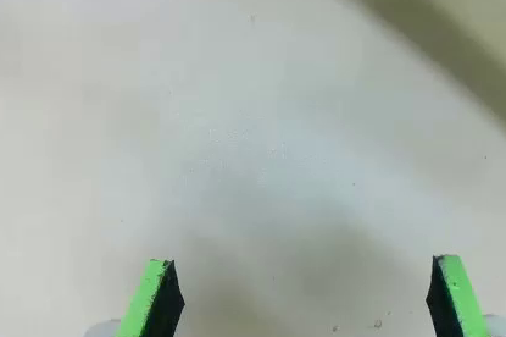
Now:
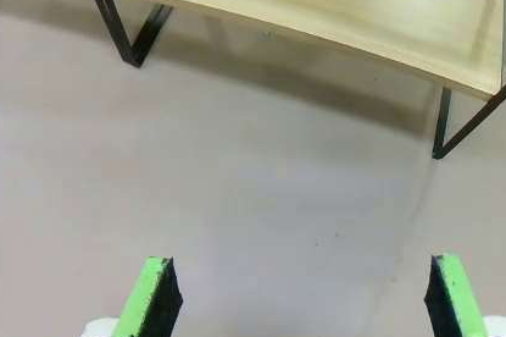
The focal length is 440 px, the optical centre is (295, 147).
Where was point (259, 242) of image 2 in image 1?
[230, 285]
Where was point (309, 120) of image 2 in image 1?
[405, 82]
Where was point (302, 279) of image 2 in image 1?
out of view
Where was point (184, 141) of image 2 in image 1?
[156, 40]
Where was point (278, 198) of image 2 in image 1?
[295, 215]
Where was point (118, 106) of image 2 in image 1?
out of view
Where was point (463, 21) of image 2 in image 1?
out of view
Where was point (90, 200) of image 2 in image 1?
out of view
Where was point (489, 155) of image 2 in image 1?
out of view
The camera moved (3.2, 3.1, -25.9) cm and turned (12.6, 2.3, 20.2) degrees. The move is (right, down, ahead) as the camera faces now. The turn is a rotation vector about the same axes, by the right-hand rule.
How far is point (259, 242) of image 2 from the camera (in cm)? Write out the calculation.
In image 1: (230, 285)
Lens distortion: too large to triangulate
Estimated depth ≈ 46.9 cm
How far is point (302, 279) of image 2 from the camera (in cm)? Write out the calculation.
In image 1: out of view, so can't triangulate
Estimated depth ≈ 45.9 cm
